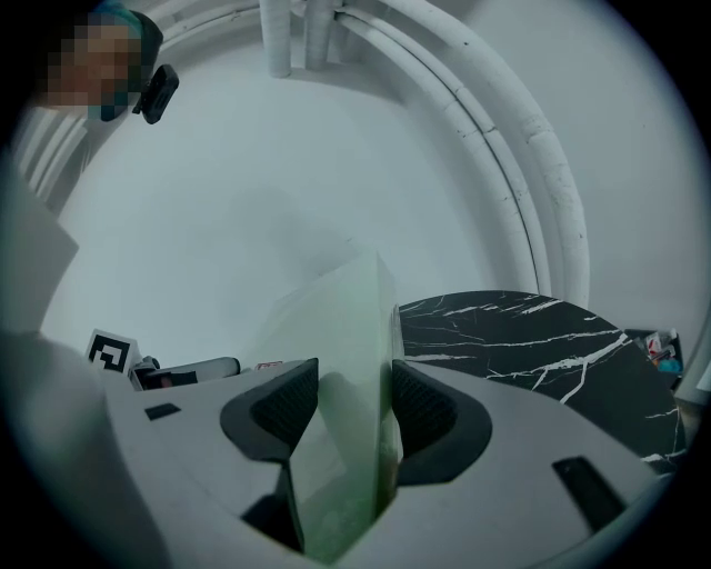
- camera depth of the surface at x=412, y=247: 63.5 cm
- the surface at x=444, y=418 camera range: 5.7 cm
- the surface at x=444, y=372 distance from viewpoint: 8.1 cm
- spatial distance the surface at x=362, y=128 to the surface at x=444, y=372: 87.0 cm
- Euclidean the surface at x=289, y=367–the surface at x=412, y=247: 63.1 cm
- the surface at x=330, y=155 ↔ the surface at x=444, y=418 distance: 75.8 cm
